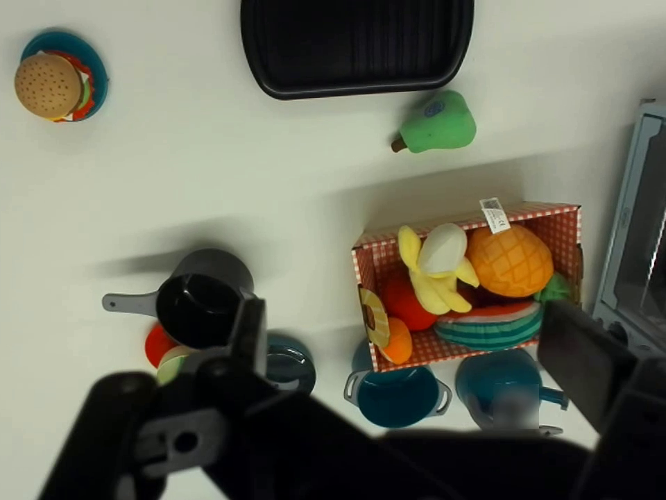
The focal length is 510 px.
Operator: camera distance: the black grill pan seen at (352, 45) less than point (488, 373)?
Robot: Yes.
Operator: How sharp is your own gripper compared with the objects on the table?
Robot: Blurrier than the objects
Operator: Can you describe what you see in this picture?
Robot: Your dark gripper is over a white surface with a checkered box of plush fruit, a toy burger, a green pear-shaped plush, a black tray-like pan and several pots.
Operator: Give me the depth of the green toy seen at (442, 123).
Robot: 59.1 centimeters or so.
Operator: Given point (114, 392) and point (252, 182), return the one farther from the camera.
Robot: Point (252, 182) is further away.
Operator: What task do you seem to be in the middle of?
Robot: Sorting or picking up toy food
